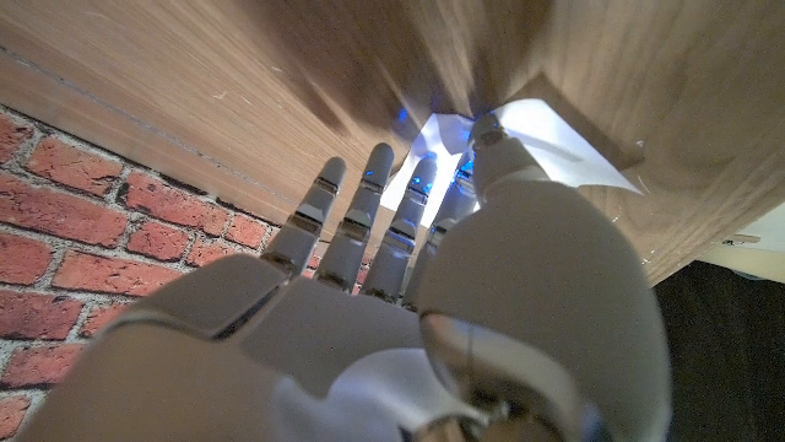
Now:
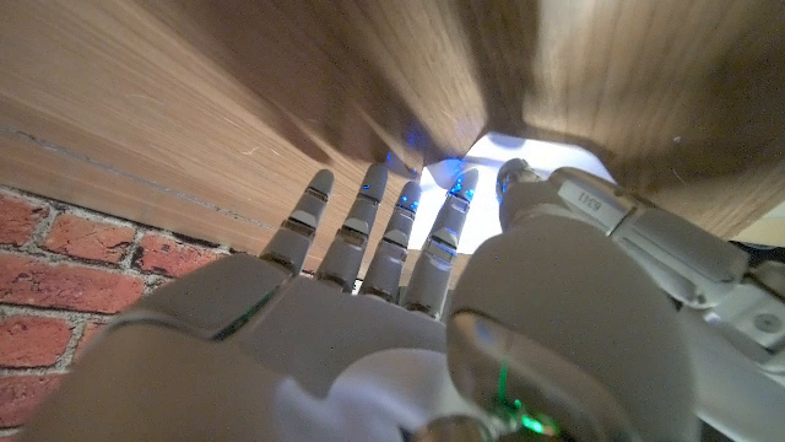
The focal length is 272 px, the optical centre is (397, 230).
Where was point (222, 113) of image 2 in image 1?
[186, 48]
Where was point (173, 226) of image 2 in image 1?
[160, 167]
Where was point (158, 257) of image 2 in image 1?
[144, 196]
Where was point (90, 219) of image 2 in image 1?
[76, 147]
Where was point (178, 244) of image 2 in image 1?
[164, 186]
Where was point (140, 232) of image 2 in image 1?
[127, 168]
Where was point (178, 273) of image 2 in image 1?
[162, 214]
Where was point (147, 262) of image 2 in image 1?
[132, 199]
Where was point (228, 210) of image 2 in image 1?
[211, 158]
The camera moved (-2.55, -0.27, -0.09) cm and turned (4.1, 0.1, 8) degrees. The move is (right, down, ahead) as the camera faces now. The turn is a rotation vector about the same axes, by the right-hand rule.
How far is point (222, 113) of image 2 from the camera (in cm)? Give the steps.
In image 1: (186, 48)
Lens distortion: small, but non-square pixels can throw off triangulation
Depth by eye ≈ 14.7 cm
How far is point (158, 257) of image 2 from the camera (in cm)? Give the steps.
In image 1: (144, 196)
Lens distortion: small
Corrected for the turn = (144, 196) rotated by (-4.1, -0.1, -8) degrees = (143, 251)
Disparity in x = 143 − 158 = -15 px
Pixels from centre = 143 − 397 = -254 px
Depth = (focal length × move right − pixels from centre × move ahead) / disparity = (272 × (-2.55) − (-254) × (-0.09)) / (-15) = (-693.6 − 22.86) / (-15) = -716.46 / (-15) = 47.8 cm
